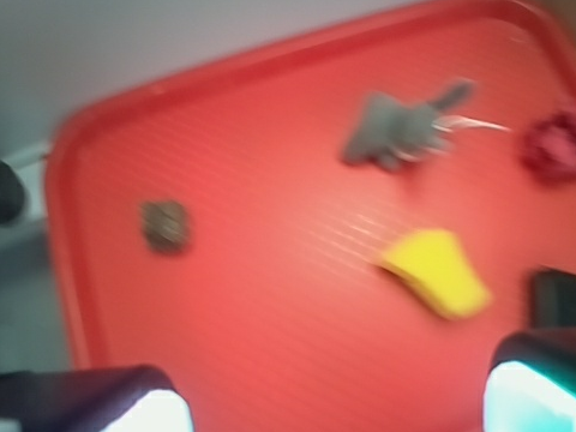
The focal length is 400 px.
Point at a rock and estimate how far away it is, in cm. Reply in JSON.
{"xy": [165, 227], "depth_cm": 26.8}
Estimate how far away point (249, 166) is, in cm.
29.4
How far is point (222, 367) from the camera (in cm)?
26.3
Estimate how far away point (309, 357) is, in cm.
26.7
